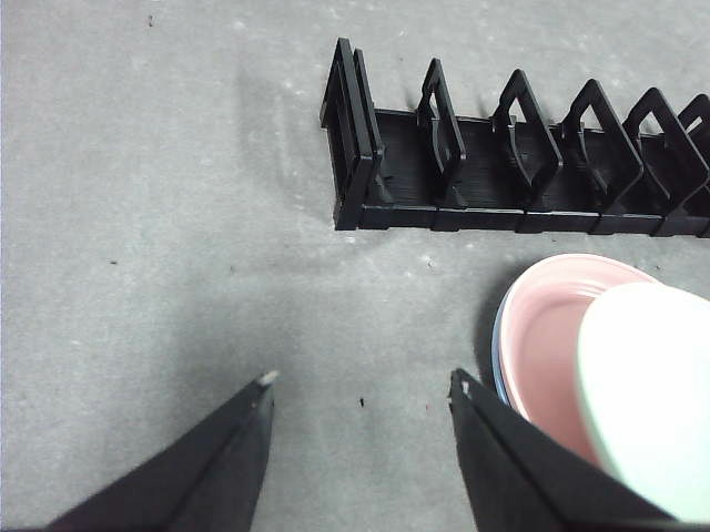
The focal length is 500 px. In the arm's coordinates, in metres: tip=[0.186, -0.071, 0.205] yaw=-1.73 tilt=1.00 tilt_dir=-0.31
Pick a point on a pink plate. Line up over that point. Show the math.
Pink plate: at (544, 334)
Where the gripper would land: (284, 520)
Gap right in the picture ≈ 0.180 m
Gap up in the picture ≈ 0.131 m
Picture right, in the arm's axes = (cos(yaw), sin(yaw)) = (cos(-1.73), sin(-1.73)) = (-0.159, -0.987)
Picture up, in the arm's axes = (-sin(yaw), cos(yaw)) = (0.987, -0.159)
Move = gap right × picture right + gap up × picture up = 0.180 × (-0.159, -0.987) + 0.131 × (0.987, -0.159) = (0.101, -0.198) m
Goal = tip + move = (0.186, -0.071) + (0.101, -0.198) = (0.287, -0.269) m
Length of the move = √(0.101² + (-0.198)²) = 0.222 m
Lined up already (within 0.02 m)? 0.222 ≥ 0.02, so no
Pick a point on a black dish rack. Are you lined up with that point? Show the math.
Black dish rack: at (521, 166)
Where the gripper would land: (284, 520)
Gap right in the picture ≈ 0.175 m
Gap up in the picture ≈ 0.275 m
Picture right, in the arm's axes = (cos(yaw), sin(yaw)) = (cos(-1.73), sin(-1.73)) = (-0.159, -0.987)
Picture up, in the arm's axes = (-sin(yaw), cos(yaw)) = (0.987, -0.159)
Move = gap right × picture right + gap up × picture up = 0.175 × (-0.159, -0.987) + 0.275 × (0.987, -0.159) = (0.244, -0.216) m
Goal = tip + move = (0.186, -0.071) + (0.244, -0.216) = (0.430, -0.287) m
Length of the move = √(0.244² + (-0.216)²) = 0.326 m
Lined up (within 0.02 m)? 0.326 ≥ 0.02, so no
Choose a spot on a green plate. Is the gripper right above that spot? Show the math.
Green plate: at (649, 388)
Where the gripper would land: (284, 520)
Gap right in the picture ≈ 0.209 m
Gap up in the picture ≈ 0.072 m
Picture right, in the arm's axes = (cos(yaw), sin(yaw)) = (cos(-1.73), sin(-1.73)) = (-0.159, -0.987)
Picture up, in the arm's axes = (-sin(yaw), cos(yaw)) = (0.987, -0.159)
Move = gap right × picture right + gap up × picture up = 0.209 × (-0.159, -0.987) + 0.072 × (0.987, -0.159) = (0.038, -0.218) m
Goal = tip + move = (0.186, -0.071) + (0.038, -0.218) = (0.224, -0.289) m
Length of the move = √(0.038² + (-0.218)²) = 0.221 m
Lined up (within 0.02 m)? 0.221 ≥ 0.02, so no
